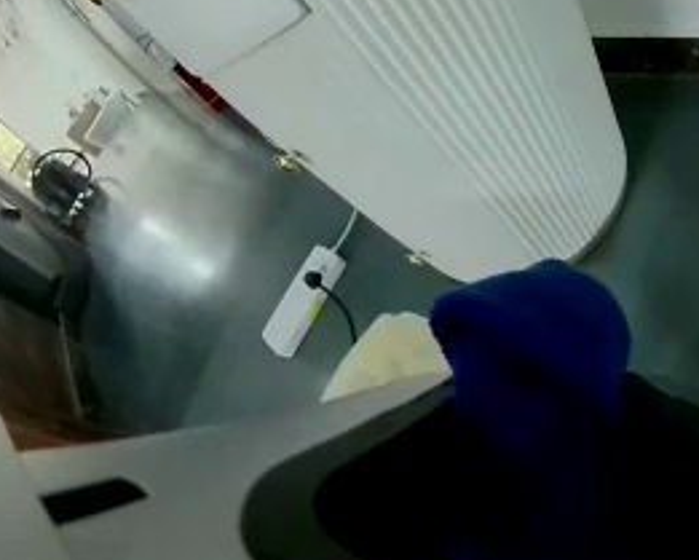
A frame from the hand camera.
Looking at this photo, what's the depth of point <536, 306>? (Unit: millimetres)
The camera is 92 mm from point <536, 306>.
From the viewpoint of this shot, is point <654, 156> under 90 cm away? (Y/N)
Y
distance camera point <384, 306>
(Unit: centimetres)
77.5 cm.
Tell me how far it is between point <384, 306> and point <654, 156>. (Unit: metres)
roughly 0.547 m
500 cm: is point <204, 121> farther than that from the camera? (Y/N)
N
